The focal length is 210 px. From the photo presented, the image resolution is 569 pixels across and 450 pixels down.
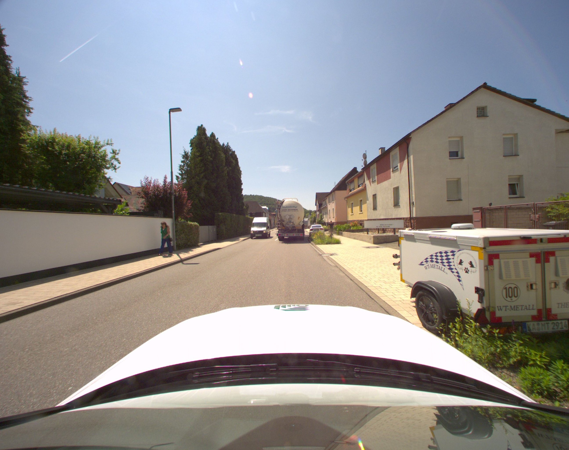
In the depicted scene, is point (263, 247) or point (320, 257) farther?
point (263, 247)

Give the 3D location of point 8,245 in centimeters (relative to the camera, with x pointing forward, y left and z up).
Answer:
(522, 686, -52)

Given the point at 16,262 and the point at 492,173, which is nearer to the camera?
the point at 16,262

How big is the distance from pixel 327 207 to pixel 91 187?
4133cm

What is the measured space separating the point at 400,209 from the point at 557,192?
33.9 ft

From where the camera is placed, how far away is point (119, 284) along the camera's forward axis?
230 inches

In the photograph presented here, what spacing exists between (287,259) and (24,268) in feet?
25.9

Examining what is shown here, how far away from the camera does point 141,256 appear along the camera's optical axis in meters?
9.78

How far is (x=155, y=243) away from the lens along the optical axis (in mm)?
10863

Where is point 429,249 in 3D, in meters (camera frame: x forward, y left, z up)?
(3.12, -2.07, -0.38)

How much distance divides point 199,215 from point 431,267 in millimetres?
21728

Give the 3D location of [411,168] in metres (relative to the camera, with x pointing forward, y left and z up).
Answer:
(14.37, -8.30, 3.66)

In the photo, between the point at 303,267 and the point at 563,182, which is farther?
the point at 563,182

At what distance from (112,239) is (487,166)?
2123cm

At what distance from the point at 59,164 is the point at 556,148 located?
1213 inches

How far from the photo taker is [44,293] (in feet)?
15.5

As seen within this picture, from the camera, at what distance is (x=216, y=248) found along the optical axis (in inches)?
551

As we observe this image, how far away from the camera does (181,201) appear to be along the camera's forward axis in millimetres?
13850

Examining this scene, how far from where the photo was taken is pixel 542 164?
45.8ft

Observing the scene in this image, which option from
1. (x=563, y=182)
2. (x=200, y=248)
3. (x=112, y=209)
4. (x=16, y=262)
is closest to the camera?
(x=16, y=262)

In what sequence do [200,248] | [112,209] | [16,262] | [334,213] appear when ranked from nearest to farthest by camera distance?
[16,262], [112,209], [200,248], [334,213]

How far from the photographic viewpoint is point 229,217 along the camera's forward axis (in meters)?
23.1

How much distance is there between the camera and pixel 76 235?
6908mm
